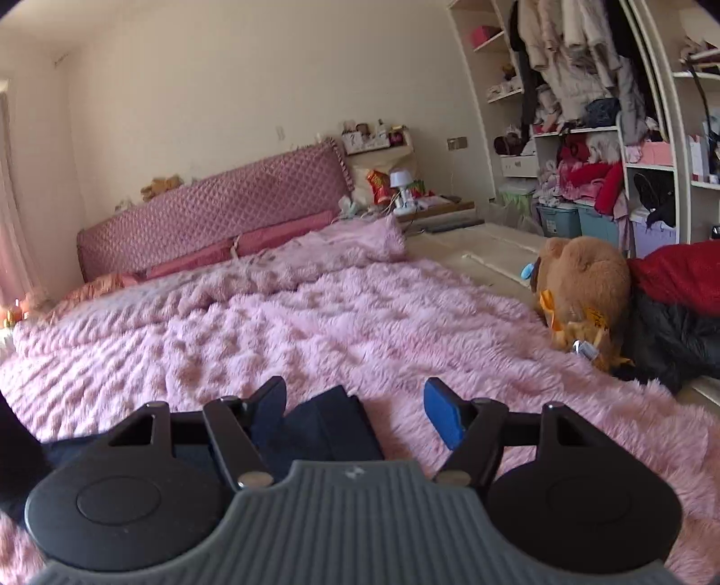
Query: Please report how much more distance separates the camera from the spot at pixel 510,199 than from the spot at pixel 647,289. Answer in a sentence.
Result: I'd say 185.2 centimetres.
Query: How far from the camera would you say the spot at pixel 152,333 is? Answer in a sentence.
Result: It's roughly 73.2 centimetres from the lens.
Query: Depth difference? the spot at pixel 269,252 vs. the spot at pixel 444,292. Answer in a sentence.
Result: The spot at pixel 269,252 is 69.9 centimetres farther back.
